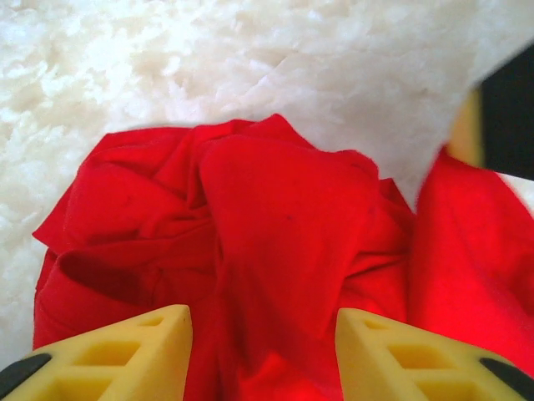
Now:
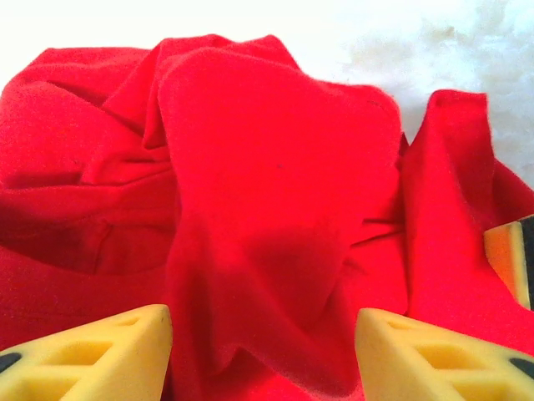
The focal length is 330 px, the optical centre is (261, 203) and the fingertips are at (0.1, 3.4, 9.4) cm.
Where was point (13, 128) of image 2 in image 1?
[88, 199]
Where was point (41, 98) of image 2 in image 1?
[106, 176]
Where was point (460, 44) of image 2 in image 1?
[433, 101]
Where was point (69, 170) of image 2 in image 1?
[130, 229]
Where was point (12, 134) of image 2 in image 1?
[87, 204]
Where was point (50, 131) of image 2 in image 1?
[115, 200]
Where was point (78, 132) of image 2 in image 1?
[136, 199]
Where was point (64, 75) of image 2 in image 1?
[122, 156]
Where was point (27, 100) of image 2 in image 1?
[96, 177]
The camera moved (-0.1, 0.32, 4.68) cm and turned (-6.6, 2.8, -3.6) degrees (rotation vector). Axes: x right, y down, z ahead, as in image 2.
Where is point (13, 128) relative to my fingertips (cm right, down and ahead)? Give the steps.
In image 1: (88, 199)
Lens distortion: small
With the camera's turn undone = (88, 199) rotated by (6.6, -2.8, 3.6) degrees = (67, 148)
Shift in x = 67 - 13 = 54 px
Pixels from centre = 67 - 261 = -194 px
Depth = (focal length · move right - pixels from centre · move ahead) / shift = (330 · (-0.1) - (-194) · 4.68) / 54 = (-33 - (-907.92)) / 54 = 874.92 / 54 = 16.2 cm
Right of the camera ≈ -12.4 cm
Down from the camera ≈ -3.7 cm
From the fingertips = (right, down, depth) - fingertips = (-12.4, -3.7, 16.2) - (0.1, 3.4, 9.4) = (-12.5, -7.1, 6.8) cm
Between the fingers? no
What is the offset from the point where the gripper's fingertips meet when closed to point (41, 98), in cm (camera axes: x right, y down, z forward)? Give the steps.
In image 1: (106, 176)
Lens distortion: small
With the camera's turn undone = (106, 176) rotated by (6.6, -2.8, 3.6) degrees = (86, 125)
Shift in x = 86 - 41 = 45 px
Pixels from centre = 86 - 261 = -175 px
Depth = (focal length · move right - pixels from centre · move ahead) / shift = (330 · (-0.1) - (-175) · 4.68) / 45 = (-33 - (-819)) / 45 = 786 / 45 = 17.5 cm
Right of the camera ≈ -11.9 cm
Down from the camera ≈ -5.6 cm
From the fingertips = (right, down, depth) - fingertips = (-11.9, -5.6, 17.5) - (0.1, 3.4, 9.4) = (-12.0, -9.0, 8.1) cm
Between the fingers? no
